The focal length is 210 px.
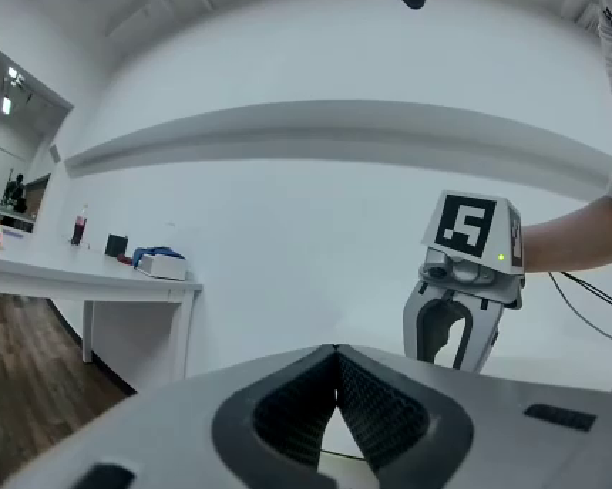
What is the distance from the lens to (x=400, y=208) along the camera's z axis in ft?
2.243

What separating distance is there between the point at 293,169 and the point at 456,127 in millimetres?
649

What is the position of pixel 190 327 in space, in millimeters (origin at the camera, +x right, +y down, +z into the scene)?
(-488, 345, 826)

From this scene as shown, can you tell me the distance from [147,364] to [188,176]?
3.104 feet

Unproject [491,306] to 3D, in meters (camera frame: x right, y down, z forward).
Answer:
(0.170, 0.059, 0.152)

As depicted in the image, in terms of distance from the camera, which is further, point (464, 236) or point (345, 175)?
point (345, 175)

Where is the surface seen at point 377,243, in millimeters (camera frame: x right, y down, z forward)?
(237, -2, 683)

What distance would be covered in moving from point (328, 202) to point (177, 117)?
0.905 meters

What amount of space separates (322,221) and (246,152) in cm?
50.3

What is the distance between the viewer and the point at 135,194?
1144 mm

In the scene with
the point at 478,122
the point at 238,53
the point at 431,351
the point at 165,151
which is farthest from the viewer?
the point at 165,151

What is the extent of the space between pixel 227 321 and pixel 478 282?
32.26 inches

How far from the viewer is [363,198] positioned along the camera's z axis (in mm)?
730

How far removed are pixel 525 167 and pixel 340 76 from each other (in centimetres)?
82.3

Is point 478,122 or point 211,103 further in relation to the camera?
point 211,103

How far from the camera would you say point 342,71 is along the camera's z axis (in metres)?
0.697

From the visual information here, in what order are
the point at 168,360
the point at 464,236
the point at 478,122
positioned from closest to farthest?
1. the point at 464,236
2. the point at 478,122
3. the point at 168,360

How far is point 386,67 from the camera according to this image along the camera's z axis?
2.132 ft

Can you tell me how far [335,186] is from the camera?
770mm

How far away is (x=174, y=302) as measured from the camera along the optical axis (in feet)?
2.425

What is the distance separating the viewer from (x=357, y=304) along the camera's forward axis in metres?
0.662

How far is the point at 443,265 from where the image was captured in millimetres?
183

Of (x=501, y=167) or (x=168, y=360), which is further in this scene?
(x=168, y=360)
